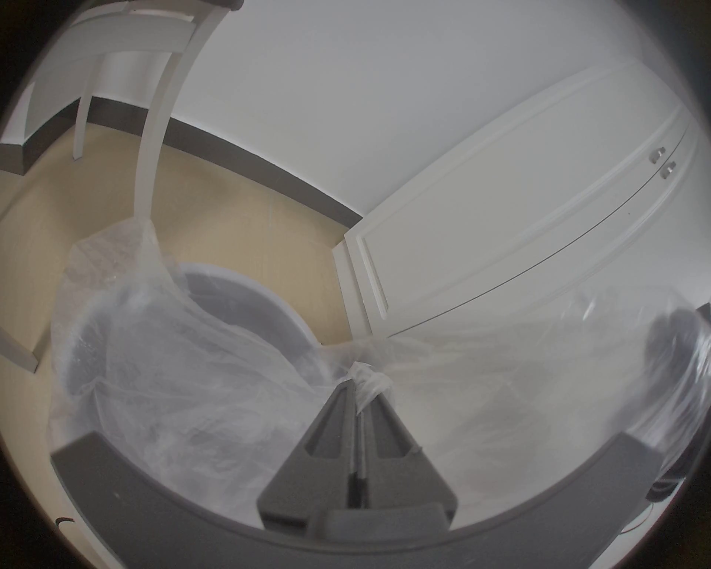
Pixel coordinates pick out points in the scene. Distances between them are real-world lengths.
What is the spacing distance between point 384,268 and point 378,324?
0.16m

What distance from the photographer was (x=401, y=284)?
1.612 ft

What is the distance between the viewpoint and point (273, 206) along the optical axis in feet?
2.00

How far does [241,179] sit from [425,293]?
681 mm

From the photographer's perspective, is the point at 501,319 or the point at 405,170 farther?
the point at 405,170

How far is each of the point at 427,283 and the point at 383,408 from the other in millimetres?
414

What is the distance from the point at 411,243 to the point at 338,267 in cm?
29.8

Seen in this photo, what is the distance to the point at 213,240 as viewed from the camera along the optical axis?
1.278 feet

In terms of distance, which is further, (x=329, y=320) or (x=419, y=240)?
(x=329, y=320)

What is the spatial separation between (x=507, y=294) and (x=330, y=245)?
62.0 centimetres

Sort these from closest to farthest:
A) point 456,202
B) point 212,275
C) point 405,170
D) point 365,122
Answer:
point 212,275
point 456,202
point 365,122
point 405,170

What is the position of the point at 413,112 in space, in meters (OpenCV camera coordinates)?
(0.200, -0.584, 0.493)

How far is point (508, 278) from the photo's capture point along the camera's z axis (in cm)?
32.2

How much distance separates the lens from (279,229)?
1.913 feet

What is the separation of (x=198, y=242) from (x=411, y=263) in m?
0.52

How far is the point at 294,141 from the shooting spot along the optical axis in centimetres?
51.5

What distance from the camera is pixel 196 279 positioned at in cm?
13.5

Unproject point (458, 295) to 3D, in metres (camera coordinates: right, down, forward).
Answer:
(0.227, 0.024, 0.388)

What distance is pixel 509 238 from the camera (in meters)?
0.33

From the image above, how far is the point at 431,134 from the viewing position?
1.896 ft

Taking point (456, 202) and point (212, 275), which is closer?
point (212, 275)

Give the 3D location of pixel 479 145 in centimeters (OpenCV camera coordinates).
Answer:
(34.1, -38.2, 39.1)

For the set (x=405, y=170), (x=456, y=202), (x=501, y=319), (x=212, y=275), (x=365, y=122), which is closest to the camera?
(x=212, y=275)
